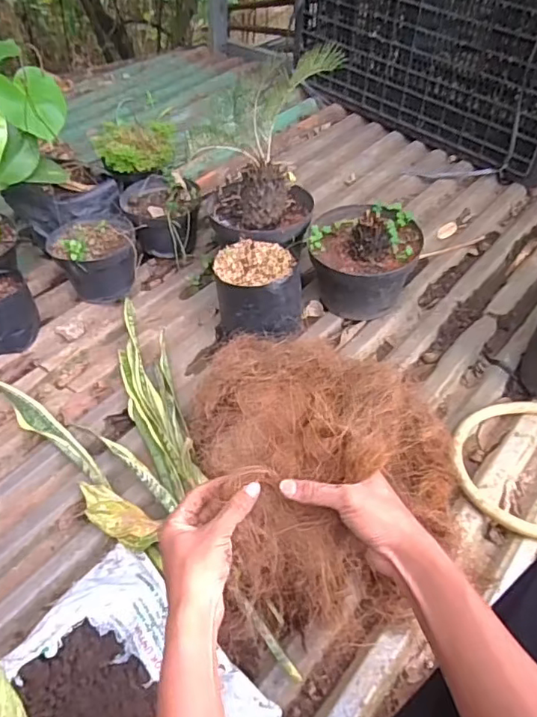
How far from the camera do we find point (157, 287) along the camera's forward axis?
46.55 inches

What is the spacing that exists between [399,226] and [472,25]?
26.27 inches

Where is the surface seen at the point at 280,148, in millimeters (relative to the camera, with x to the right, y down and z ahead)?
(33, -598, 1575)

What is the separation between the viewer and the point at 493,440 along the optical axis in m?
0.91

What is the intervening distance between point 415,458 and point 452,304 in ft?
1.49

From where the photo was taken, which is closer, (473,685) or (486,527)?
(473,685)

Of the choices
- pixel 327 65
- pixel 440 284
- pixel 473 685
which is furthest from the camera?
pixel 440 284

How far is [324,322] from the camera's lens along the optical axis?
1.10 m

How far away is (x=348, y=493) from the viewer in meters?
0.48

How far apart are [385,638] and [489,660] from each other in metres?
0.33

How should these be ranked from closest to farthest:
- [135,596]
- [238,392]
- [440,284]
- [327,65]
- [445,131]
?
[135,596], [238,392], [327,65], [440,284], [445,131]

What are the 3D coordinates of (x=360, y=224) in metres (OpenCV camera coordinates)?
(0.169, -0.244, 1.009)

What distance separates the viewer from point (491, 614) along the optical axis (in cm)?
41.9

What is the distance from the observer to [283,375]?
83.4 centimetres

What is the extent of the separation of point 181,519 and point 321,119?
149.1 centimetres

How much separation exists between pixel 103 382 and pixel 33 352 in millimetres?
166

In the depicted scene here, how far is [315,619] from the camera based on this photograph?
26.45 inches

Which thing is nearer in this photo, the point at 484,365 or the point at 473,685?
the point at 473,685

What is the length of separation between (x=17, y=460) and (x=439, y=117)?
53.13 inches

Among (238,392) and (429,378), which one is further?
(429,378)

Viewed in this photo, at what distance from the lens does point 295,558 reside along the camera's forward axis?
0.69 m

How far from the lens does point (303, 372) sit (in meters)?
0.85

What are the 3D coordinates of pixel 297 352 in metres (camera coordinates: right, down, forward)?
(0.046, -0.009, 0.879)
